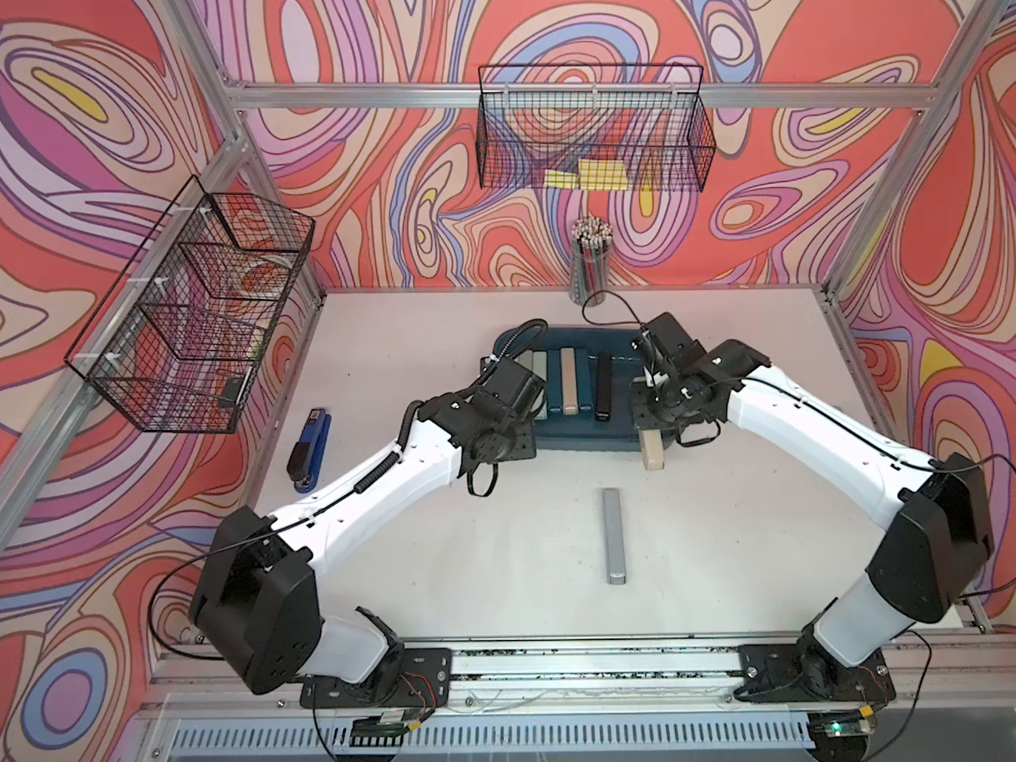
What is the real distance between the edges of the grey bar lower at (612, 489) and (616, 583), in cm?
14.1
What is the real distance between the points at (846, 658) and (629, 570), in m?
0.310
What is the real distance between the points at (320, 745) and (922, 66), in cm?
134.9
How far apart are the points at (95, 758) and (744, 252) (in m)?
1.319
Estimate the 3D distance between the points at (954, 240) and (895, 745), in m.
0.743
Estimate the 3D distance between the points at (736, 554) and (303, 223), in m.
0.874
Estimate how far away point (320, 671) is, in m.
0.539
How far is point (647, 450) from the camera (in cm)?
80.9
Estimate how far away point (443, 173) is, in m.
1.046
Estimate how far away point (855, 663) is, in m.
0.615
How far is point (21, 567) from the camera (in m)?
0.576
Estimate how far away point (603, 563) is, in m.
0.839
